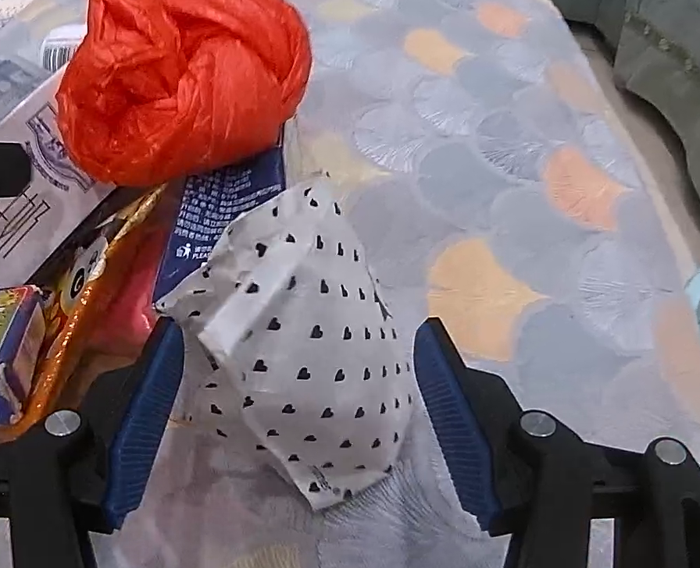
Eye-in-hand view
Operator: How far into the scene is the patterned tablecloth at column 498, row 112, counting from the camera, in millimetres? Roughly is fine. Don't use digits.
Robot: Two hundred fifty-eight millimetres.
Operator: Depth of the orange bag at column 178, row 87 from the viewer, in millimetres? Roughly is fine. Don't use digits.
Robot: One hundred thirty-two millimetres.
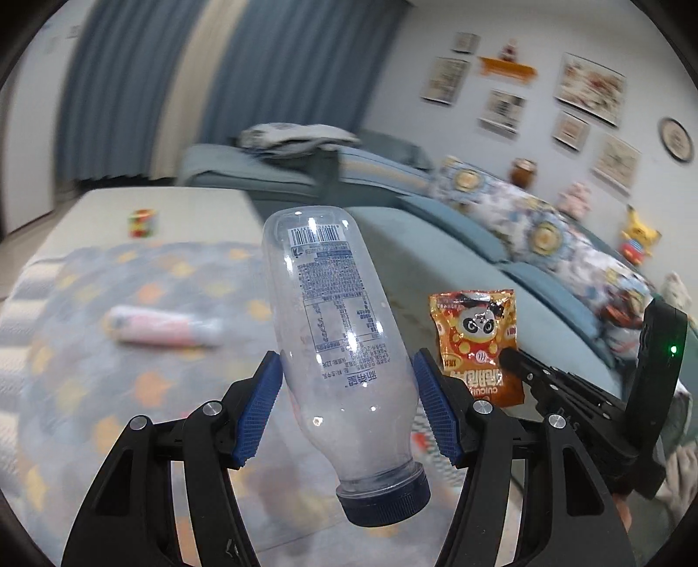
Operator: How far into the scene is the surface at column 500, row 164, counting from the camera, in millimetres? Roughly is fine. Don't use digits.
Robot: One thousand three hundred ninety-four millimetres.
Operator: Depth of the snack packet at column 478, row 344 from the viewer, in millimetres? Roughly is fine. Don't use digits.
Robot: Two hundred eight millimetres.
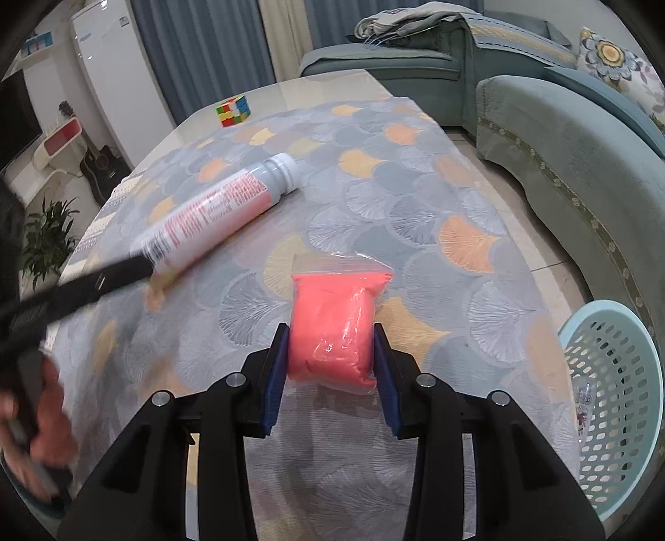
Operator: How far into the scene is the colour cube at column 233, row 109, counting from the camera, in millimetres? Roughly is fine. Don't use digits.
Robot: Four hundred fifty-four millimetres.
Operator: Depth of the bottle at column 220, row 212 from the viewer, in millimetres? Roughly is fine. Don't use digits.
Robot: Two hundred millimetres.
